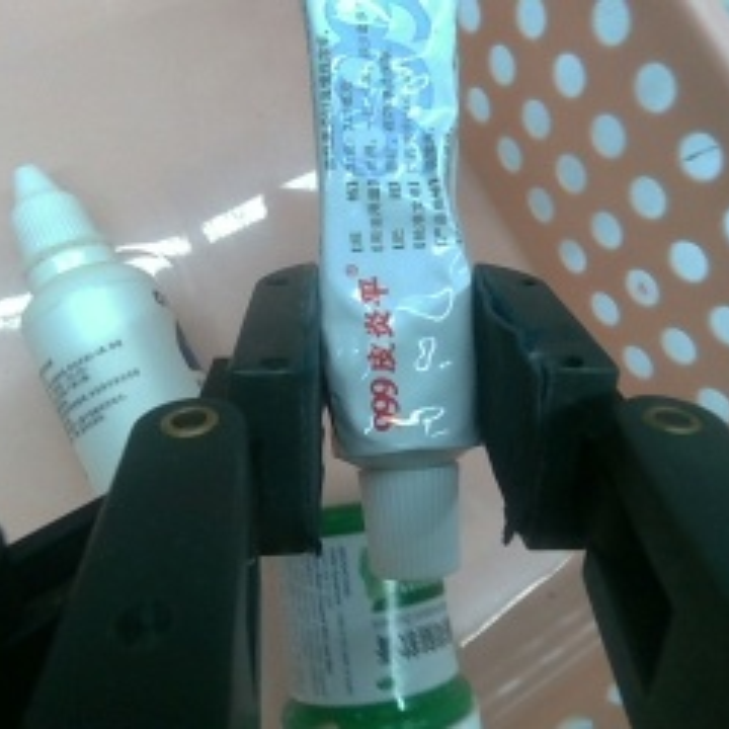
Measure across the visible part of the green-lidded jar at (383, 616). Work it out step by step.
True size ≈ 3.1 cm
Edges: (287, 619), (448, 615)
Size in the image = √((448 - 287)² + (619 - 615)²) = 161 px
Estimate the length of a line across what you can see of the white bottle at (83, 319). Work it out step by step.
True size ≈ 2.8 cm
Edges: (29, 345), (153, 287)
Size in the image = √((153 - 29)² + (345 - 287)²) = 137 px
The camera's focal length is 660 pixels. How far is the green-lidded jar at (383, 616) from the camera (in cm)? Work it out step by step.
Distance = focal length × true size / size in the image = 660 × 3.1 / 161 = 12.7 cm
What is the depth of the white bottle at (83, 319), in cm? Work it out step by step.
Distance = focal length × true size / size in the image = 660 × 2.8 / 137 = 13.5 cm
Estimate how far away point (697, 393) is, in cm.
14.6
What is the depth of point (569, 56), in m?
0.131
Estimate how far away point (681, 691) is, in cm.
5.5
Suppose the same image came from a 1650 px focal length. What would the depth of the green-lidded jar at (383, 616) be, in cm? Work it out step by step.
Distance = focal length × true size / size in the image = 1650 × 3.1 / 161 = 31.8 cm
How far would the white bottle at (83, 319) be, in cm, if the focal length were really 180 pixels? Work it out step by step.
Distance = focal length × true size / size in the image = 180 × 2.8 / 137 = 3.7 cm
